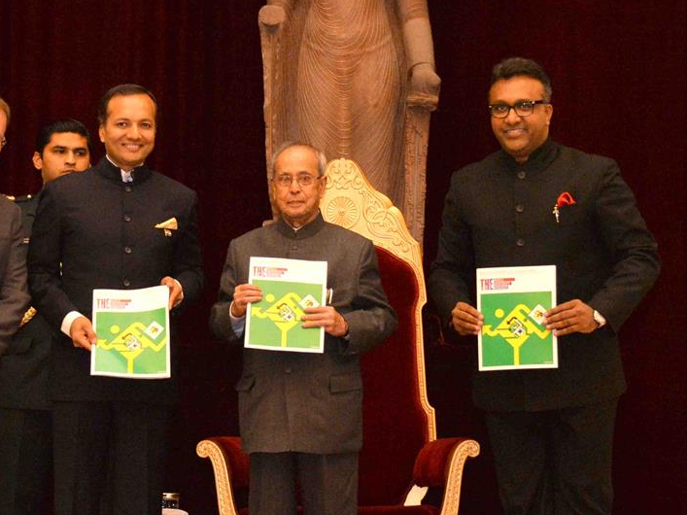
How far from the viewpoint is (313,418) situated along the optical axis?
4.32 metres

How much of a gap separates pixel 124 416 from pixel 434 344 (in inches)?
69.4

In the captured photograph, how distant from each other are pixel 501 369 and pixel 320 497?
0.65 meters

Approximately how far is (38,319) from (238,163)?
1.67 meters

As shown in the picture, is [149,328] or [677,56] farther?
[677,56]

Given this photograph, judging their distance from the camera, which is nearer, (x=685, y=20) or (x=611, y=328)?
(x=611, y=328)

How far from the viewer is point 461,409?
6229mm

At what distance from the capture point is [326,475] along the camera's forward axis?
435cm

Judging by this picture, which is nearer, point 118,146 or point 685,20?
point 118,146

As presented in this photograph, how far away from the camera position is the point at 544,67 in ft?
20.9

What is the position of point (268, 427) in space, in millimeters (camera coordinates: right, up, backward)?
(-216, -490, -4336)

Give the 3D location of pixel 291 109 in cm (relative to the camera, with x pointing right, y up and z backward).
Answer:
(-22, 62, -627)

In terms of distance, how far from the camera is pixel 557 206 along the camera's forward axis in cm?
448

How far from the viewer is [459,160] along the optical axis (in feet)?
21.5

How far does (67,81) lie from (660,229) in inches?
102

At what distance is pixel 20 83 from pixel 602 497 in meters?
3.28

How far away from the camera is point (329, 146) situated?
6.16 m

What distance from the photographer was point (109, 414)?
14.8 ft

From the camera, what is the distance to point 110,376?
4.48m

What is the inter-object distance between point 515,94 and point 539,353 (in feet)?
2.56

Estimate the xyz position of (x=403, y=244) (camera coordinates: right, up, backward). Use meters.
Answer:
(0.23, 0.05, -5.71)
